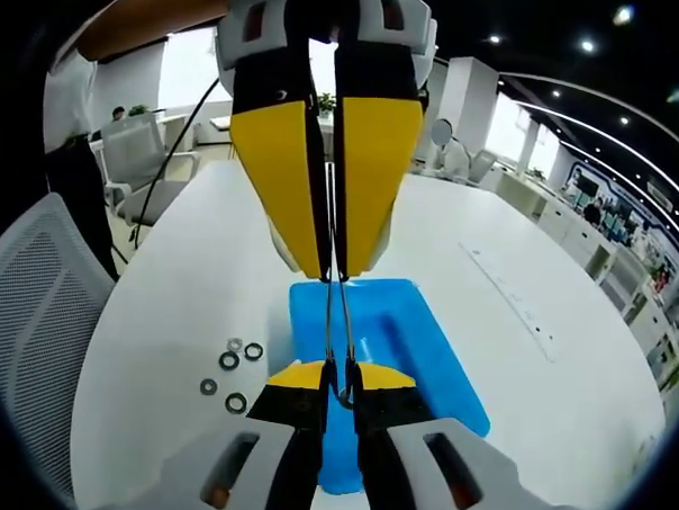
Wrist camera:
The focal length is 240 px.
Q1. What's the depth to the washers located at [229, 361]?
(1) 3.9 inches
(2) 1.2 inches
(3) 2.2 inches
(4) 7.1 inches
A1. 4

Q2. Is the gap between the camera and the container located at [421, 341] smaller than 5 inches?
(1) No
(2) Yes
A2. 1

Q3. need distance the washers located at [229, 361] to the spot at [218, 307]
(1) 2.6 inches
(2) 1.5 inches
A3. 1

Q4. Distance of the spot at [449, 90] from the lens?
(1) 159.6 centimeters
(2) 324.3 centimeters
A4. 2

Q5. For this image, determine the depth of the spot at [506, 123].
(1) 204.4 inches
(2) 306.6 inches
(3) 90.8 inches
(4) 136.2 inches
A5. 4

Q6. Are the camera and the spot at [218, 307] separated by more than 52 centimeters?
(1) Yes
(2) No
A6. 2

